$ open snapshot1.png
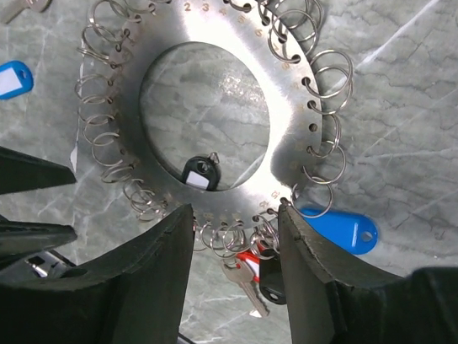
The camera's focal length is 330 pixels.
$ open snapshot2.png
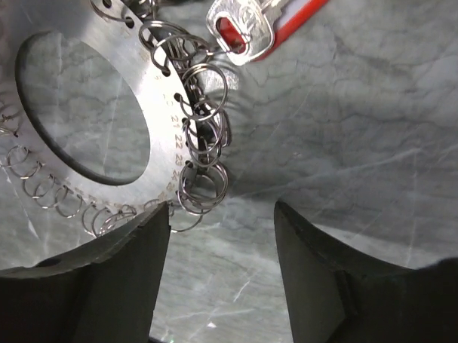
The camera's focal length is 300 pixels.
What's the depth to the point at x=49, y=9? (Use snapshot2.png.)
0.134 m
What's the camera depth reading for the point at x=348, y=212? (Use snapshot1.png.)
0.178 m
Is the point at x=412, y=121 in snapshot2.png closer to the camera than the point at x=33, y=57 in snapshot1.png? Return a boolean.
true
